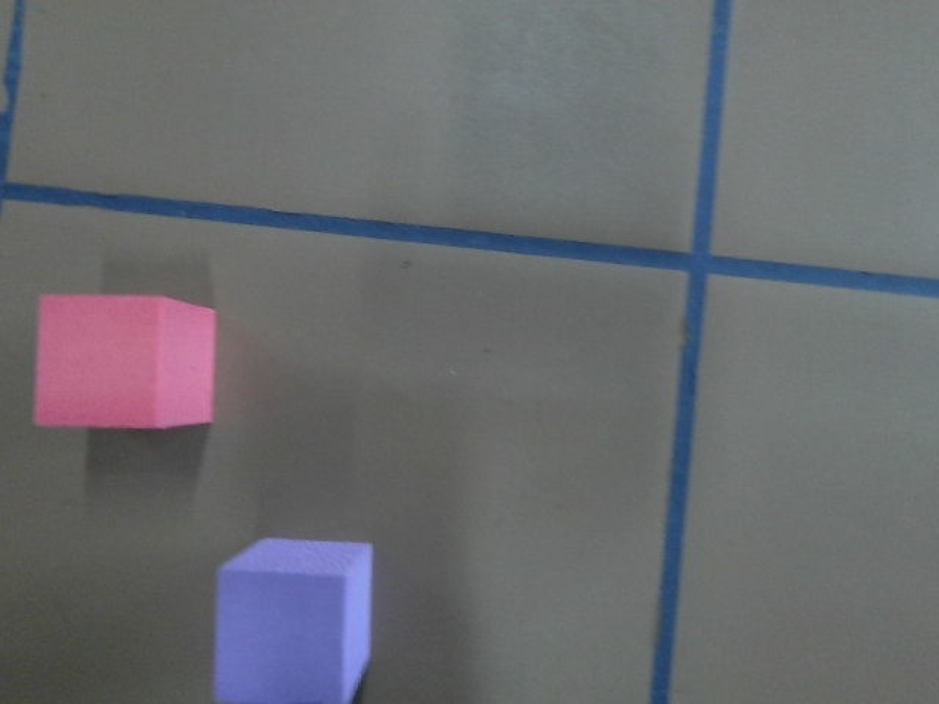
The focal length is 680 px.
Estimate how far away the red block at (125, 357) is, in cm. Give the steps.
Real size ≈ 6.2 cm
Opposite edges: (123, 428), (127, 296)
Size in the image = √((127 − 123)² + (428 − 296)²) = 132 px
Distance from the camera = focal length × real size ÷ size in the image = 680 × 6.2 ÷ 132 = 31.9 cm
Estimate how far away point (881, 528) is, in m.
0.36
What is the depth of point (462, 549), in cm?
36.6
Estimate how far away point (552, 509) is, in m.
0.36
